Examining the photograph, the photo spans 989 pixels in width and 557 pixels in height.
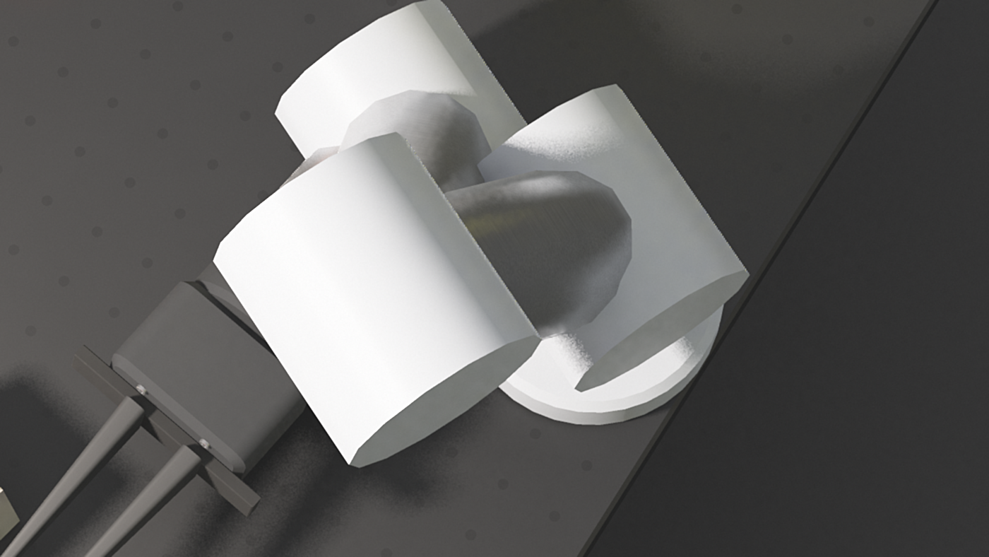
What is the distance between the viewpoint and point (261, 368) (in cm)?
183.4

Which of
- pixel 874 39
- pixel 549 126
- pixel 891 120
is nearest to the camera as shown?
pixel 549 126

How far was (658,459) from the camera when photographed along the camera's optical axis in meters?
2.670

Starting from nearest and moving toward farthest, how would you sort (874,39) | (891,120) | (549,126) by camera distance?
(549,126), (874,39), (891,120)

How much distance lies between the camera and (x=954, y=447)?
8.769ft

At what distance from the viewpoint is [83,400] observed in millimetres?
1933

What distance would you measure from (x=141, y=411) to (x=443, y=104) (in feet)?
0.578

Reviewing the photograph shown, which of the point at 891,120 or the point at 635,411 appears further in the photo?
the point at 891,120

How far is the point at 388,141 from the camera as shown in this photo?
1.674m

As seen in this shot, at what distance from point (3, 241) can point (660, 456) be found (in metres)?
0.796

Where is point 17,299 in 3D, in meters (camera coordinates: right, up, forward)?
(-0.207, -0.009, 1.943)

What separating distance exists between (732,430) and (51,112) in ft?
2.638

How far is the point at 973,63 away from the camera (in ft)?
8.945

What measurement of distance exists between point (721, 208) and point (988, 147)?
788 millimetres

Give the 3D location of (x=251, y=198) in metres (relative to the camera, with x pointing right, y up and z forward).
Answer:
(-0.106, 0.035, 1.954)

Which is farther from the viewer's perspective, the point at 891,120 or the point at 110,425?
the point at 891,120

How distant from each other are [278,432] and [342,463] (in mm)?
92

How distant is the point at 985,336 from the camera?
2.688 m

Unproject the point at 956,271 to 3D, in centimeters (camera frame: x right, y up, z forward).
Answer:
(27.8, 0.4, 269.7)

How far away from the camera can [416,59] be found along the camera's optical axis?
1862 mm

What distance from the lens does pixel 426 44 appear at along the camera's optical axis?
1.867 m

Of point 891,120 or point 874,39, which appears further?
point 891,120

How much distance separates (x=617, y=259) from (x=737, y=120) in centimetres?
20.0
